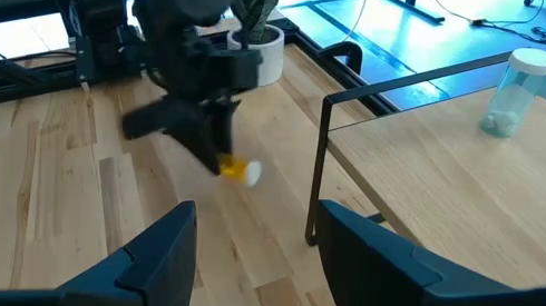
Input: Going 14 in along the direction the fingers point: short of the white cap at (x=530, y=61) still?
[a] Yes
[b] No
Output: [b]
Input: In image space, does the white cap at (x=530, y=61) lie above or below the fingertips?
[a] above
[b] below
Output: [a]
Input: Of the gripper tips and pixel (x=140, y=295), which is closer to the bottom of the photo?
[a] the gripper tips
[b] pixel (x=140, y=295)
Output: [b]
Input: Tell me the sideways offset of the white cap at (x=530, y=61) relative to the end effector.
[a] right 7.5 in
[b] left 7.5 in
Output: [a]
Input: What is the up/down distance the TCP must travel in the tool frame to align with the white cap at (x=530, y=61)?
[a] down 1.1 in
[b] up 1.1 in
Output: [b]
